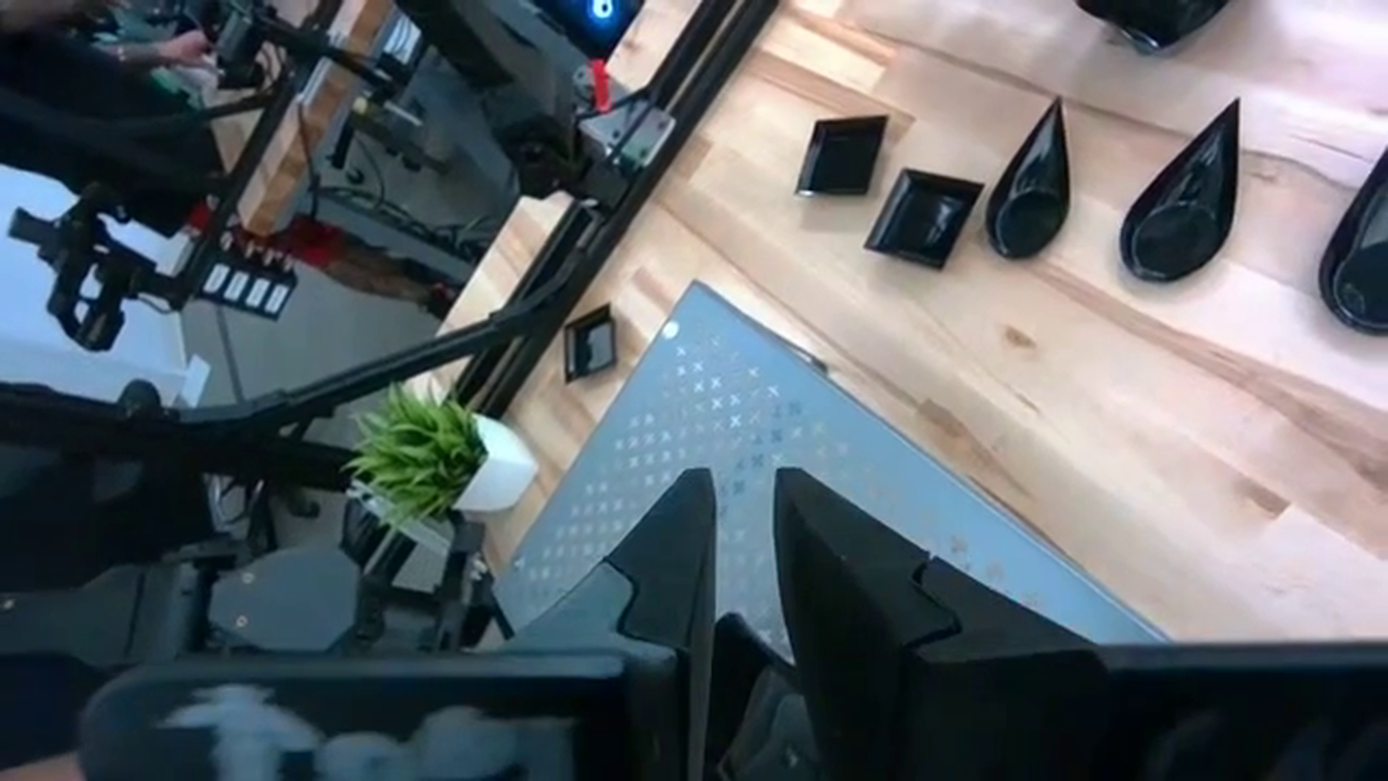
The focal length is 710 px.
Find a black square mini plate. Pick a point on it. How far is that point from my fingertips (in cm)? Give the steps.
Where the fingertips would meet: pixel (757, 506), depth ≈ 10.9 cm
Black square mini plate: pixel (922, 218), depth ≈ 47.2 cm
Ahead = object depth - fingertip depth = 47.2 - 10.9 = 36.3 cm
Right of the fingertips ≈ 14.6 cm
Down from the fingertips ≈ -13.1 cm
Total distance = √(ahead² + right² + down²) = √(36.3² + 14.6² + (-13.1)²) = 41.3 cm
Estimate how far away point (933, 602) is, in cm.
6.6
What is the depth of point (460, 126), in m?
2.651
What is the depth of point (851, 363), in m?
0.494
